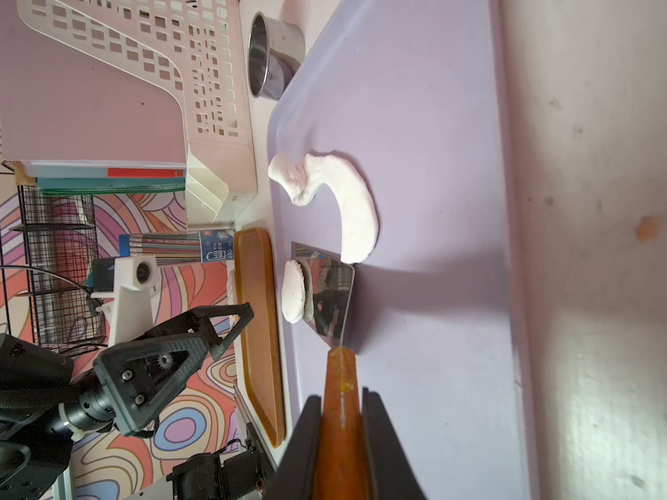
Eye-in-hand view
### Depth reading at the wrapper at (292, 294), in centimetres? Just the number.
27.2

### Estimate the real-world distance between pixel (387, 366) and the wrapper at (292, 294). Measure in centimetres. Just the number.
11.9

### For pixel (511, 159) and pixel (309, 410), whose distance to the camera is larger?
pixel (511, 159)

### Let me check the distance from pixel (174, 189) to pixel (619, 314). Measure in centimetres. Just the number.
69.0

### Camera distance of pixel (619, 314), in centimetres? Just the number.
8.4

